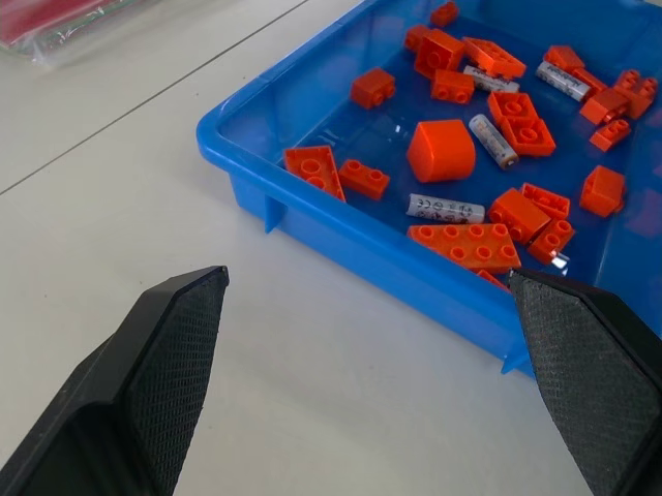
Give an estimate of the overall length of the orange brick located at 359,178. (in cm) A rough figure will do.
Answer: Roughly 3 centimetres.
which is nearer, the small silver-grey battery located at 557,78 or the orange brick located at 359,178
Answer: The closer one is the orange brick.
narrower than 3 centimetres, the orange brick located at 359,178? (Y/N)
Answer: Y
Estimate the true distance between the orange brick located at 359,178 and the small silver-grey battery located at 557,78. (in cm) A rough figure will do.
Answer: approx 21 centimetres
